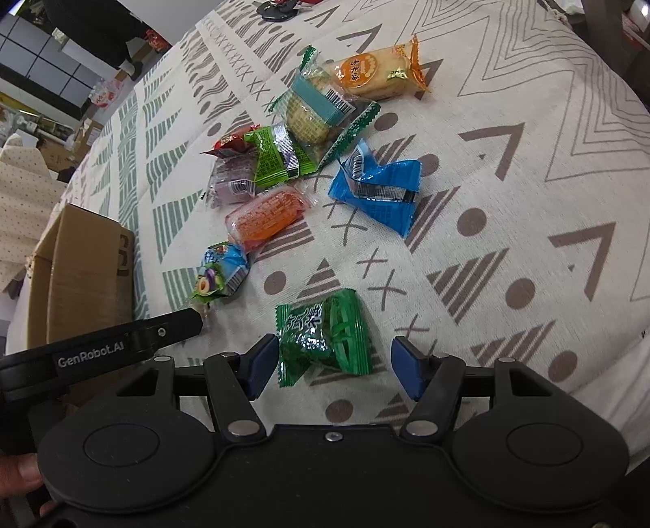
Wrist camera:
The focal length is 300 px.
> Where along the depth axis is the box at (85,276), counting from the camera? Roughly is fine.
Approximately 22 centimeters.
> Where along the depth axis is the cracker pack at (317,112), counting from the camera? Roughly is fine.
Approximately 18 centimeters.
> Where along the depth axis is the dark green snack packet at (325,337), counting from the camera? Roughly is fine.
Approximately 14 centimeters.
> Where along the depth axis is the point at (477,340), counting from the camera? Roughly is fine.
Approximately 14 centimeters.
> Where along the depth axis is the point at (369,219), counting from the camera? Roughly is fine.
Approximately 18 centimeters.
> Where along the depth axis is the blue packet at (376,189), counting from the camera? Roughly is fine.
Approximately 16 centimeters.
